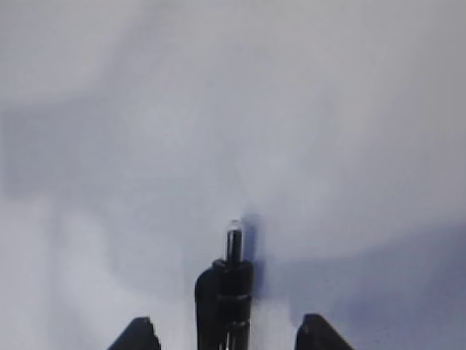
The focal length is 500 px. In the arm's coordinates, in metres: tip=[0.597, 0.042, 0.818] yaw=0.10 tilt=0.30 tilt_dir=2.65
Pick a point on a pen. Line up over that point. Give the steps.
Pen: at (223, 288)
Where the gripper would land: (232, 309)
Gap right in the image ≈ -0.003 m
Gap up in the image ≈ 0.005 m
Image right, in the arm's axes = (cos(yaw), sin(yaw)) = (cos(0.10), sin(0.10)) = (0.995, 0.100)
Image up, in the arm's axes = (-sin(yaw), cos(yaw)) = (-0.100, 0.995)
Move = gap right × image right + gap up × image up = -0.003 × (0.995, 0.100) + 0.005 × (-0.100, 0.995) = (-0.003, 0.005) m
Target = tip + move = (0.597, 0.042) + (-0.003, 0.005) = (0.594, 0.047) m
Length of the move = √((-0.003)² + 0.005²) = 0.006 m
Lined up before moving (within 0.02 m)? 0.006 < 0.02, so yes
